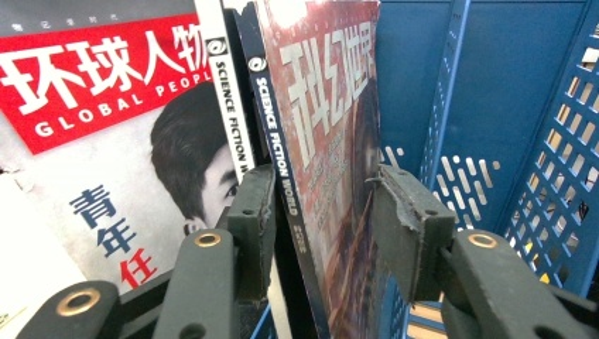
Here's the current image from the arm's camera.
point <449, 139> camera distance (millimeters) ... 271
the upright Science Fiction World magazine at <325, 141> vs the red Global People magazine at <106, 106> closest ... upright Science Fiction World magazine
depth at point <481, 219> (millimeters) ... 296
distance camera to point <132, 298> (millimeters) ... 59
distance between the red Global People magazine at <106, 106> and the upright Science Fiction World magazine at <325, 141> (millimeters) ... 117
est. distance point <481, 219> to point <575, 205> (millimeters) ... 120
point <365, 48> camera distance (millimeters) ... 215
